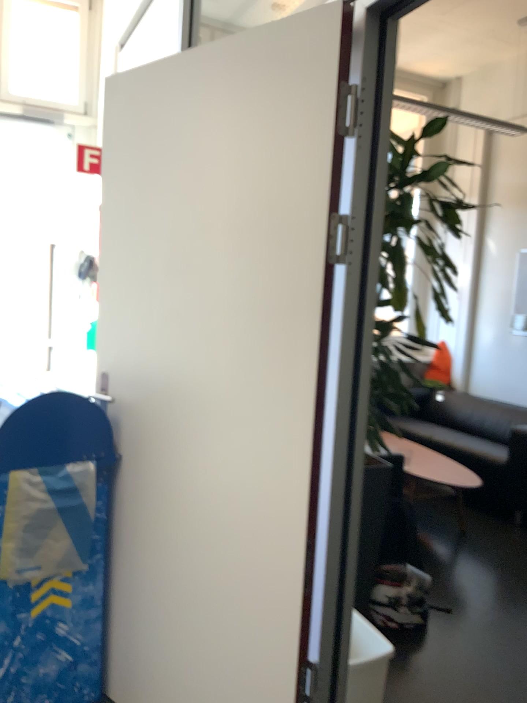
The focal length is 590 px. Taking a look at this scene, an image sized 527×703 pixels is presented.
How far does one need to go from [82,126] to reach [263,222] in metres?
3.48

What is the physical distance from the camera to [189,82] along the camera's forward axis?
66.5 inches

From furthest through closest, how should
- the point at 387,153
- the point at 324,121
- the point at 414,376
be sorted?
the point at 414,376
the point at 387,153
the point at 324,121

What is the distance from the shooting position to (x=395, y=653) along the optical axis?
2387 mm

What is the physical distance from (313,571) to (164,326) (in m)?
0.81

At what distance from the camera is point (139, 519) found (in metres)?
1.89

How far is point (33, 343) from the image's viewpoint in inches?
177

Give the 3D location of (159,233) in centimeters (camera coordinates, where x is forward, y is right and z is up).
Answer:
(180, -32, 35)

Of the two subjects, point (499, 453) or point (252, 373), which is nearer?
point (252, 373)

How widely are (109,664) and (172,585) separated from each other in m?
0.48

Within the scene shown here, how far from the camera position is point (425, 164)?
235 cm

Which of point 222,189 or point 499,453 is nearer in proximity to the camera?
point 222,189

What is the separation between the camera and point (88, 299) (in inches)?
180

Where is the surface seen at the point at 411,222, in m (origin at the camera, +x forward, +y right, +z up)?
(2.23, 0.55, 0.48)

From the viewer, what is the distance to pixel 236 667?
1.63 meters

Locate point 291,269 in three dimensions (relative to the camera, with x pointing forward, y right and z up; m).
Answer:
(1.47, 0.07, 0.20)

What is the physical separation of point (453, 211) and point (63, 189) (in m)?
3.15

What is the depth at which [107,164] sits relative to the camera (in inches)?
77.7

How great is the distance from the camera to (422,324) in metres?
2.38

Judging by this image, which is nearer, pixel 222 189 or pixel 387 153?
pixel 222 189

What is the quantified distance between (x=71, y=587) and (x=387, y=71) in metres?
1.75

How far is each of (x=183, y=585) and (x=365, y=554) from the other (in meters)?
1.02

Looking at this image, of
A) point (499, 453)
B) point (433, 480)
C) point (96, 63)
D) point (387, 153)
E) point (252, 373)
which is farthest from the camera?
point (96, 63)
